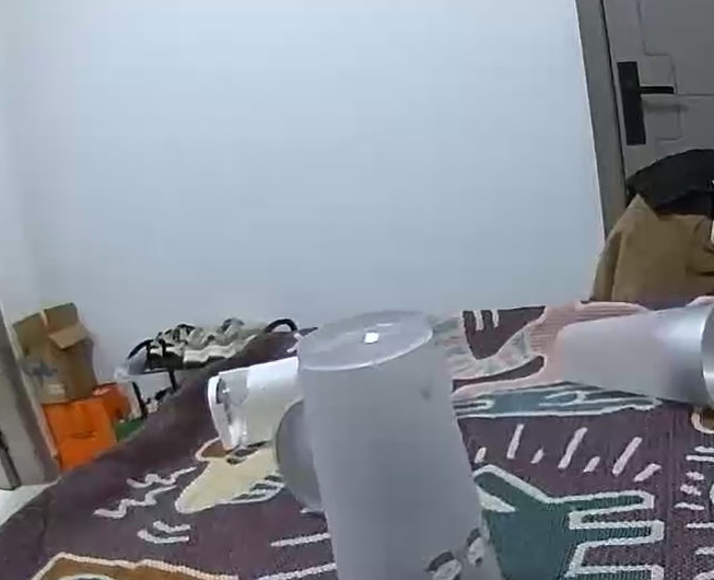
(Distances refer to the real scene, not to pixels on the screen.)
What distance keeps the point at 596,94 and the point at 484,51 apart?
1.110 feet

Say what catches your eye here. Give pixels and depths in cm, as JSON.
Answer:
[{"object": "frosted cup", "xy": [404, 508], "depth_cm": 26.3}]

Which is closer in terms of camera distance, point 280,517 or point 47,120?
point 280,517

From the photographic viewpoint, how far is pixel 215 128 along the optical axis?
2.231 meters

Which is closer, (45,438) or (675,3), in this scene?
(675,3)

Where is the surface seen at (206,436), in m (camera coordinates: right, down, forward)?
(-0.149, 0.134, 0.634)

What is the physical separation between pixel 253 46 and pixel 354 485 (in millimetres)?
2069

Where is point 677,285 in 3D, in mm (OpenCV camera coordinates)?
(566, -25, 1113)

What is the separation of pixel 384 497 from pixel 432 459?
2.5cm

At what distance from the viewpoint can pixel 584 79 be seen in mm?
1749

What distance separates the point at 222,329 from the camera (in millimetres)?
2202

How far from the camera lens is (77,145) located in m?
2.482

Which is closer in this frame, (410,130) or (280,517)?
(280,517)

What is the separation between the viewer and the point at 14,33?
2.487m

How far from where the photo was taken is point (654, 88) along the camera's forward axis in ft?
5.492

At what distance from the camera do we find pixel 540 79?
179.9cm

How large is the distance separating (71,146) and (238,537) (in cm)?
244.8

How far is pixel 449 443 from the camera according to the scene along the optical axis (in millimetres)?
273
